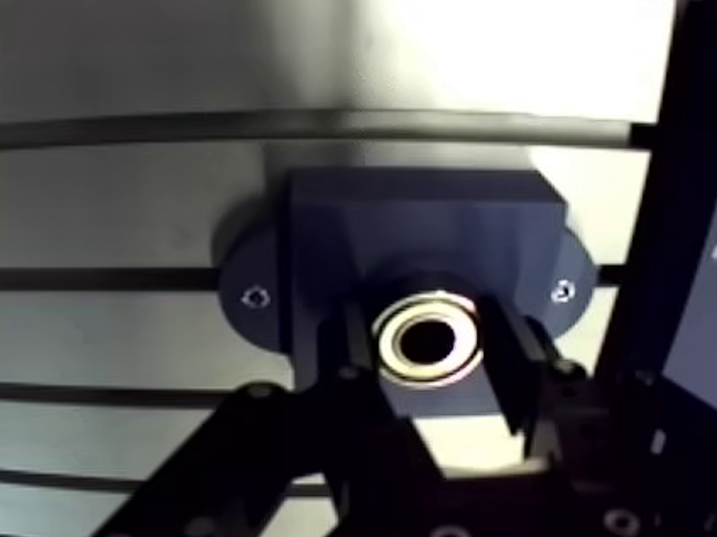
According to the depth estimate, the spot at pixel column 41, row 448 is 233 mm from the camera.
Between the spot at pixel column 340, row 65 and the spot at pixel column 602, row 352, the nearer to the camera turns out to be the spot at pixel column 340, row 65.
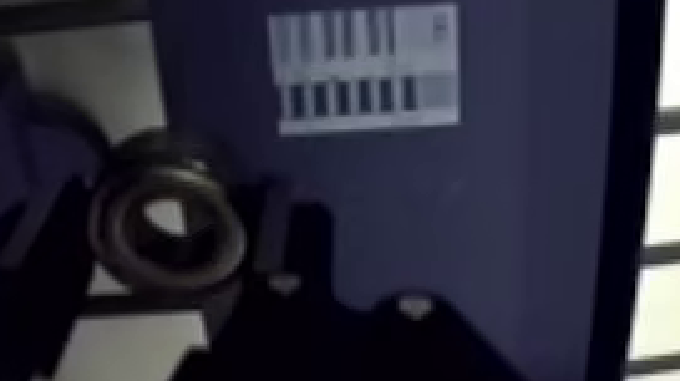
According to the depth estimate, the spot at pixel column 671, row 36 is 262 mm from the camera.
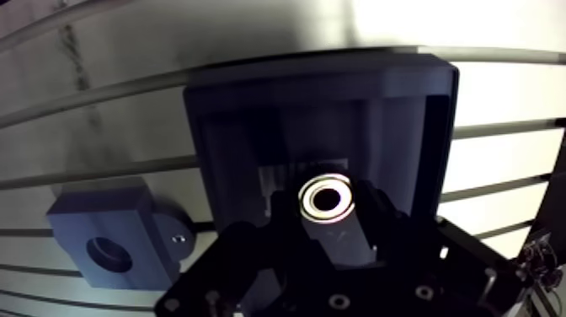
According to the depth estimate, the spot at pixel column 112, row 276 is 203 mm from the camera.
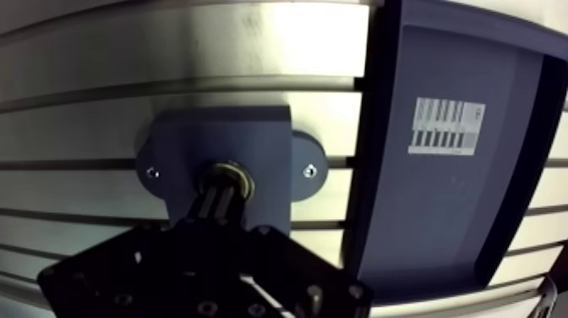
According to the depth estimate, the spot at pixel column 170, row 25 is 156 mm from the camera.
